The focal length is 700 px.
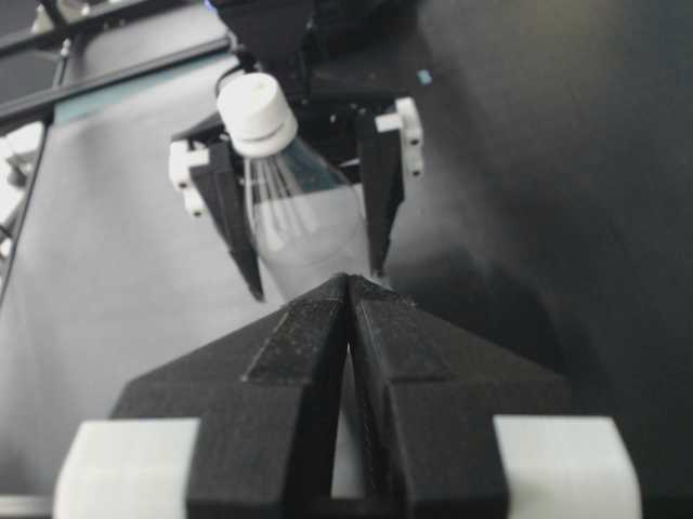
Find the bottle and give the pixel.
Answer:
(309, 222)

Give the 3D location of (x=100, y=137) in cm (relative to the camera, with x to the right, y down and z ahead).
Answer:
(-26.0, -14.2, 75.5)

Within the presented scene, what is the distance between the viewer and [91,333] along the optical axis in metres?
0.561

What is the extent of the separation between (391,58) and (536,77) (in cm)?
15.0

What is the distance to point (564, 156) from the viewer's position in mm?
526

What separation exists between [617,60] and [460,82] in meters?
0.130

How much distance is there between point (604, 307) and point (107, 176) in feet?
1.613

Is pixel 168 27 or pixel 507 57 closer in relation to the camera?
pixel 507 57

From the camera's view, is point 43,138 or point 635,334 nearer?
point 635,334

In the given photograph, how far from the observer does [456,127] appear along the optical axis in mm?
585

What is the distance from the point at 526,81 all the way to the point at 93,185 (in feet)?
1.388

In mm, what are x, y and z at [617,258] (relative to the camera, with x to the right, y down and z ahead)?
(177, -7, 453)

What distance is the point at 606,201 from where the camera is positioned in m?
0.486

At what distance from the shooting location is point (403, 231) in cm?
52.7

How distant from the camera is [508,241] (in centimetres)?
49.0

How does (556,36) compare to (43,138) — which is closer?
(556,36)

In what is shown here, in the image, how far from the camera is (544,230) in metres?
0.486

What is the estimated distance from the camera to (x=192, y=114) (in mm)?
728
